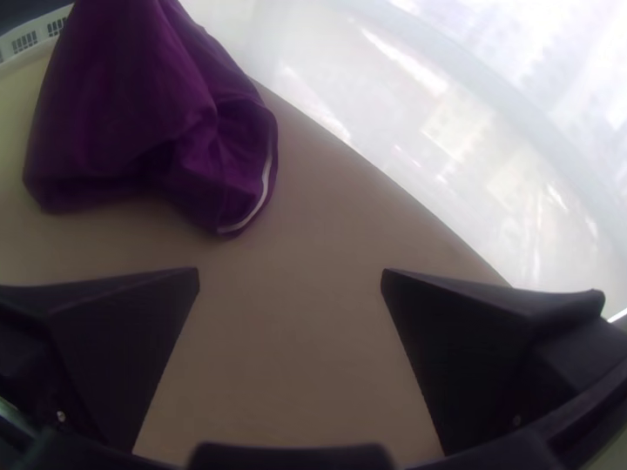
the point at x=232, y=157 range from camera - 36 cm
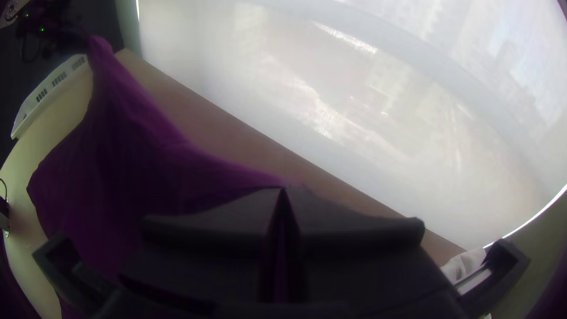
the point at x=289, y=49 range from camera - 49 cm
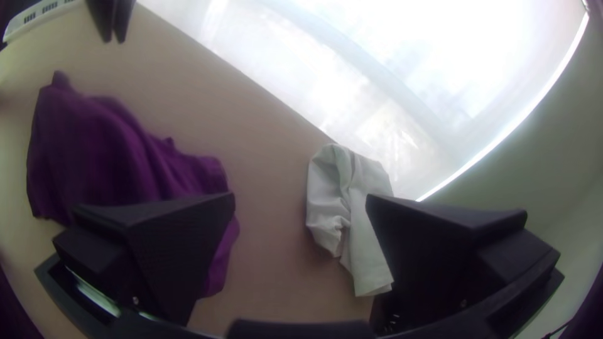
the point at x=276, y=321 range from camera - 22 cm
